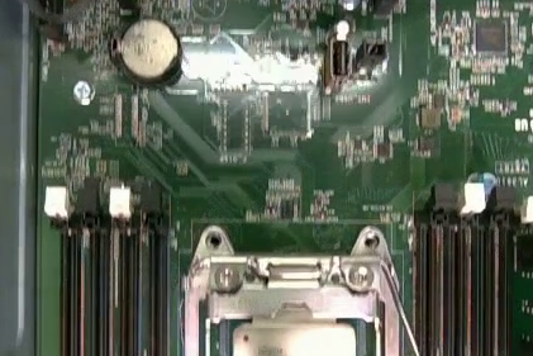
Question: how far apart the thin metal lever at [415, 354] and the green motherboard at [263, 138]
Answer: ~9.5 cm

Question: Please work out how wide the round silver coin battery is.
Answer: ~2.6 cm

